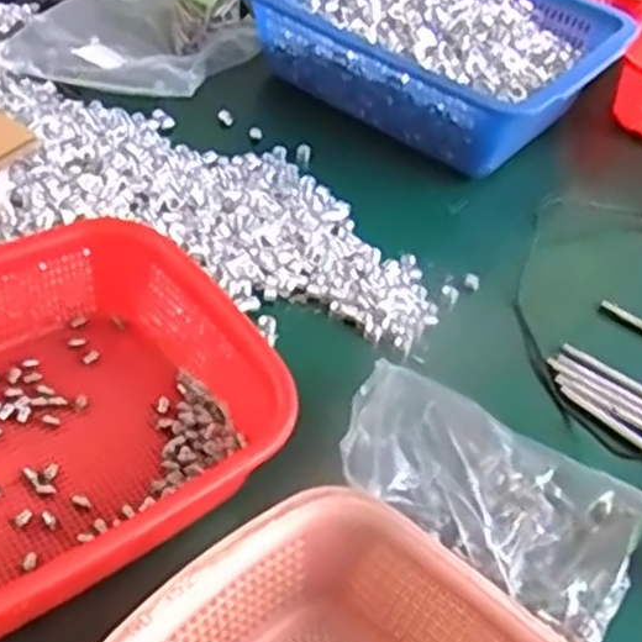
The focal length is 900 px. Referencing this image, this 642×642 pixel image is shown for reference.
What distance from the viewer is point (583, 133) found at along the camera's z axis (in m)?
0.867

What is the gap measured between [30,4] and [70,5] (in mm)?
50

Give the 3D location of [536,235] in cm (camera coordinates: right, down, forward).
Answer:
(17.0, -6.8, 72.2)

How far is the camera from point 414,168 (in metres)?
0.861

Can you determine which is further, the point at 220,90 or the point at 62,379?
the point at 220,90

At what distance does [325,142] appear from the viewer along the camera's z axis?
0.860 meters

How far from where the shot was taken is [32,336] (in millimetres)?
578

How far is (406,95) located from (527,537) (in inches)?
15.59

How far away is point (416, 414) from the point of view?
1.716 feet

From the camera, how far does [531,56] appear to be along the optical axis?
80.7 centimetres

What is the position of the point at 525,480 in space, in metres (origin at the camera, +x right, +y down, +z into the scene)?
(0.125, 0.098, 0.558)

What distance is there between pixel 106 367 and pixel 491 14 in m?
0.515

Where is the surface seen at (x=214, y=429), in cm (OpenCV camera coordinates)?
(-6.4, 6.5, 53.9)

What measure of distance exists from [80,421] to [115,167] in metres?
0.252

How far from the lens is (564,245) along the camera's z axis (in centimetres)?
72.3

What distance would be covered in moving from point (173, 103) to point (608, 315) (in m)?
0.412

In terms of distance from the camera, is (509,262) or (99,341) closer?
(99,341)

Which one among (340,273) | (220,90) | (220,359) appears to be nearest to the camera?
(220,359)

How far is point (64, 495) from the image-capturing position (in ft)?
1.638

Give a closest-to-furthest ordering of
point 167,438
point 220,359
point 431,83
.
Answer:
1. point 167,438
2. point 220,359
3. point 431,83

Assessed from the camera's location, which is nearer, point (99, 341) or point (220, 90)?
point (99, 341)

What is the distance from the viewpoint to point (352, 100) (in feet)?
2.645

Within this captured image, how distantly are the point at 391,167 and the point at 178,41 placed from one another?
0.769 ft
